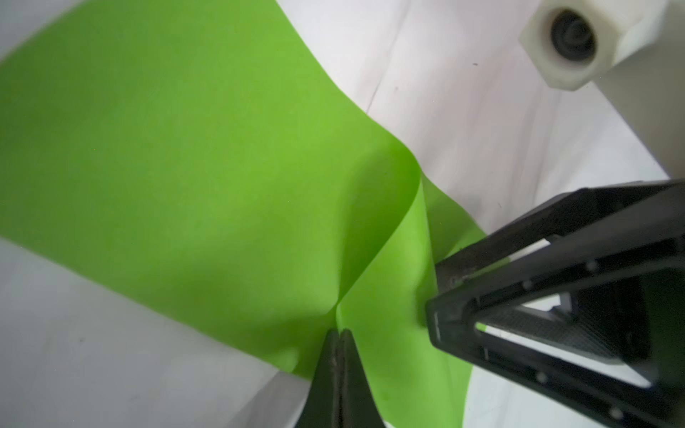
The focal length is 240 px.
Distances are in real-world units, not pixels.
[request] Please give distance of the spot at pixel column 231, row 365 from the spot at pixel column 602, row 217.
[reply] 6.0 inches
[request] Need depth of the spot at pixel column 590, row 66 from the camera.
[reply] 2.8 inches
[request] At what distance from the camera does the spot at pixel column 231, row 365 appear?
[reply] 3.3 inches
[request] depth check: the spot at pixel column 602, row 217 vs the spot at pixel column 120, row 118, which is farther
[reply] the spot at pixel column 602, row 217
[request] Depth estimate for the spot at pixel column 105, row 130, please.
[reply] 2.8 inches
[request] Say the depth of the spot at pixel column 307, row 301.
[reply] 3.7 inches
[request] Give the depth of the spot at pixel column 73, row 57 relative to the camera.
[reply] 2.7 inches
